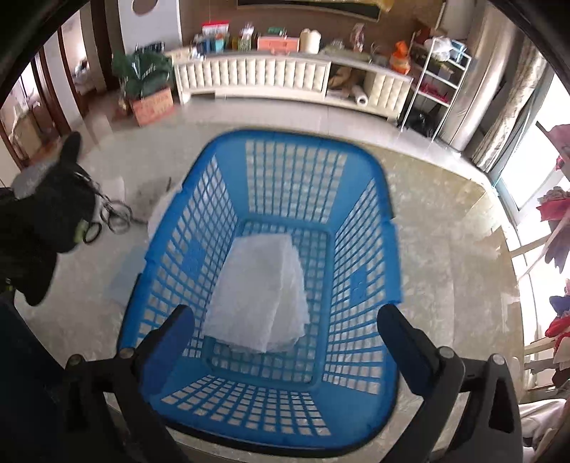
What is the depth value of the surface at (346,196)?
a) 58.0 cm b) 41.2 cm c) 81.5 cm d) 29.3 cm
d) 29.3 cm

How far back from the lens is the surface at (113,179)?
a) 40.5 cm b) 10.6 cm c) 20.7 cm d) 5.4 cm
a) 40.5 cm

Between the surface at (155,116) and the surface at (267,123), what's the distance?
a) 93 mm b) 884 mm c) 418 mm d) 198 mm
b) 884 mm

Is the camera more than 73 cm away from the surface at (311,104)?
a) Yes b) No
a) Yes

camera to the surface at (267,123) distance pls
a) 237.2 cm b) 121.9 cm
b) 121.9 cm

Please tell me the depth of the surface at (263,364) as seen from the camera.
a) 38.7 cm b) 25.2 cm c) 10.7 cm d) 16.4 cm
b) 25.2 cm

